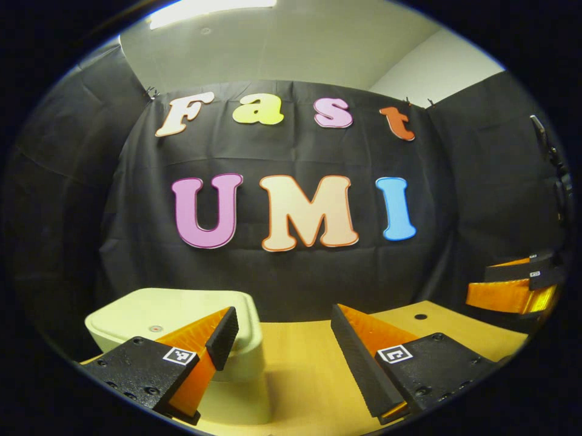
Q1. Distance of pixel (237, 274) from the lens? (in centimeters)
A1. ~63.4 centimeters

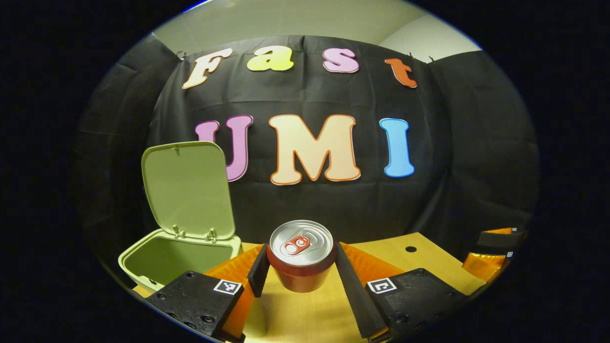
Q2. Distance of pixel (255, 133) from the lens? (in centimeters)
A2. ~57.5 centimeters

